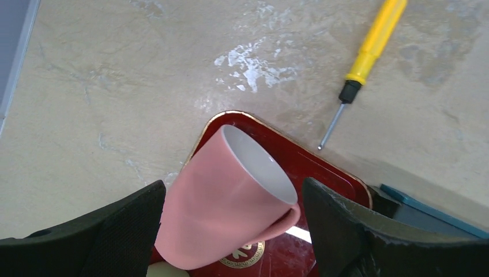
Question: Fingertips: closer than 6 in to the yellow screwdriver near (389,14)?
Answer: no

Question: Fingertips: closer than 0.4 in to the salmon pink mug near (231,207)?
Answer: no

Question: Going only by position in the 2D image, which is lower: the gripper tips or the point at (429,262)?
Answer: the point at (429,262)

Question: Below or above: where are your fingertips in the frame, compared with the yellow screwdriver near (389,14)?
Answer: below

